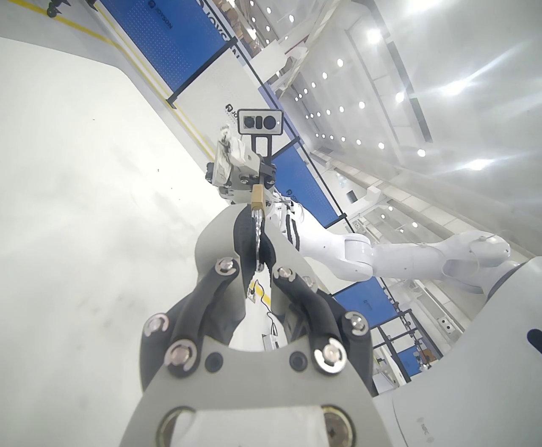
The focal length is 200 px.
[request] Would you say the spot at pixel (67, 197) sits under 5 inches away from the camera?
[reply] No
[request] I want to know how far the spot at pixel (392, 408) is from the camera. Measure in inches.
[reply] 14 inches
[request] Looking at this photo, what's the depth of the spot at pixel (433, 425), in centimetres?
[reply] 30 centimetres
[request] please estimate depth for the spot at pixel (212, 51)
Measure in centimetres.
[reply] 237 centimetres
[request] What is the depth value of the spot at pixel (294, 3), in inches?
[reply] 176 inches
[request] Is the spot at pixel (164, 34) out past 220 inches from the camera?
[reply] No
